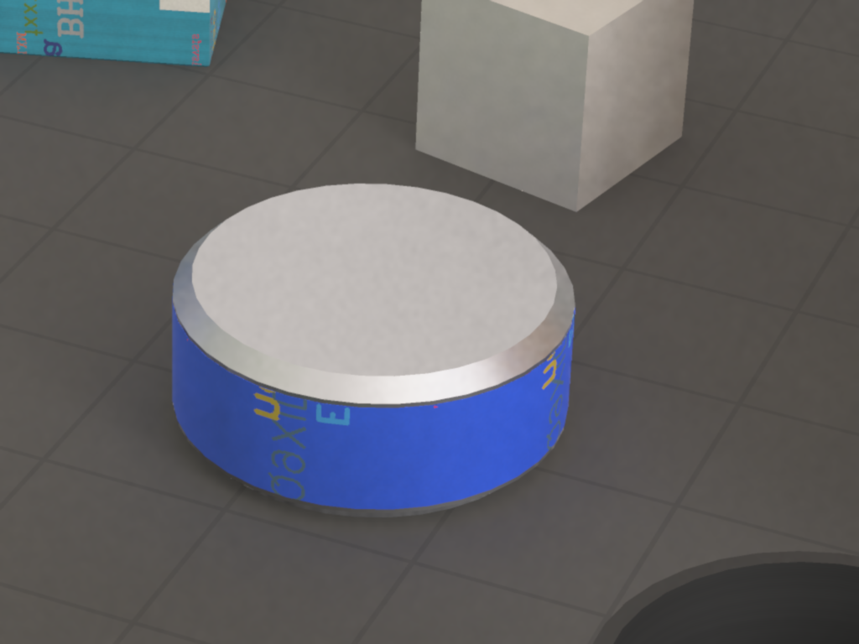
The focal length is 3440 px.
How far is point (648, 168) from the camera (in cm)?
83.7
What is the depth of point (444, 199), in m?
0.751
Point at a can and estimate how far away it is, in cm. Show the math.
Pixel: (372, 350)
Edge pixels: (172, 350), (571, 350)
Size in pixels = 571 − 172 = 399 px
Actual size ≈ 8.4 cm
Depth = focal length × actual size / size in pixels = 3440 × 8.4 / 399 = 72.4 cm
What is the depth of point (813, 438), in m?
0.741
